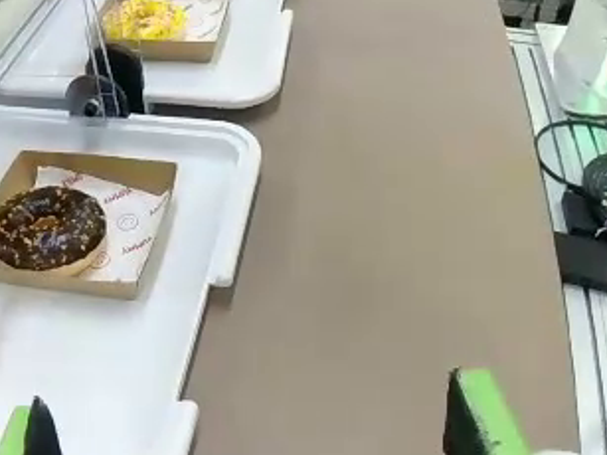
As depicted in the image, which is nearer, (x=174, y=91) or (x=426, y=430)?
(x=426, y=430)

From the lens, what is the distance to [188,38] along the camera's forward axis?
2.447 feet

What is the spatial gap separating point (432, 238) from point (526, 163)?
0.144 metres

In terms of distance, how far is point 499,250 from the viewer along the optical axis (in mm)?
570

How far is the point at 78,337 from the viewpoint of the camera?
483 millimetres

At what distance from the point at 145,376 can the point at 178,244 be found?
119mm

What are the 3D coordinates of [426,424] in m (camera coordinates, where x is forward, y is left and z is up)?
(0.460, -0.083, -0.129)

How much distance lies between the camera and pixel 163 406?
1.461 feet

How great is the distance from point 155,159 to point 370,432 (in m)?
0.298

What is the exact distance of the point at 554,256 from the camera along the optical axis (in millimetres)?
568

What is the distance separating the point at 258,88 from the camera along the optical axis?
2.178 feet

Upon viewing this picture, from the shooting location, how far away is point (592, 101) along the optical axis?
956 mm

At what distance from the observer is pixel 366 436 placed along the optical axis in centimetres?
45.2

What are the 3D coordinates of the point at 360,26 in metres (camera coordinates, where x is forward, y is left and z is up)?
(0.802, -0.070, 0.229)

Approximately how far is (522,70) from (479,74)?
0.321 metres

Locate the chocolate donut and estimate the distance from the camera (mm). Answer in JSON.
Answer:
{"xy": [46, 228], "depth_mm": 515}

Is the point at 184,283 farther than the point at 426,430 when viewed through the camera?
Yes
